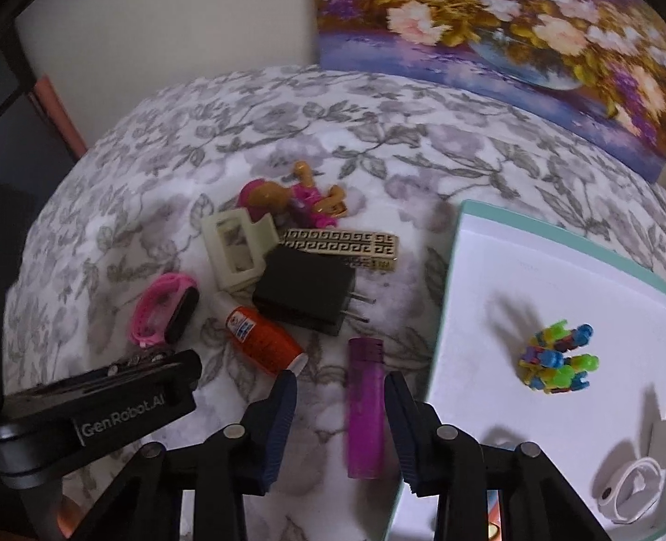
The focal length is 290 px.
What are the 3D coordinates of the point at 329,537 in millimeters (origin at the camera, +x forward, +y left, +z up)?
(109, 3, -148)

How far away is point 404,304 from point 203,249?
0.532 ft

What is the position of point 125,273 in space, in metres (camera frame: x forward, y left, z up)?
(0.222, 0.197, 0.003)

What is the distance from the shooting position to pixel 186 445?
0.470ft

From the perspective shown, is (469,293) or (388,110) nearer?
(469,293)

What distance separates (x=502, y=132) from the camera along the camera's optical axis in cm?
26.5

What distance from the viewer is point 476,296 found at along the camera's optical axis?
6.72 inches

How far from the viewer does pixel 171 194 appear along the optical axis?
263 millimetres

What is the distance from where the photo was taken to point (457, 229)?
16.3cm

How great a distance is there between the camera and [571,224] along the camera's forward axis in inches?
7.67

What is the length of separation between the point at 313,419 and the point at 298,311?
2.48 inches

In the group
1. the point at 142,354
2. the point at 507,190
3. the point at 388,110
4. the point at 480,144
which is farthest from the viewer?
the point at 388,110

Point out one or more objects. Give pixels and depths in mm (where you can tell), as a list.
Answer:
- purple lighter [365,407]: 140 mm
- teal tray [454,274]

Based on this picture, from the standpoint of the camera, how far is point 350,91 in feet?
1.09

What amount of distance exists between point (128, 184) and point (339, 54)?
362 millimetres

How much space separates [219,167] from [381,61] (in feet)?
0.97

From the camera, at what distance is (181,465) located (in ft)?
0.19

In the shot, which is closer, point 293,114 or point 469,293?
point 469,293
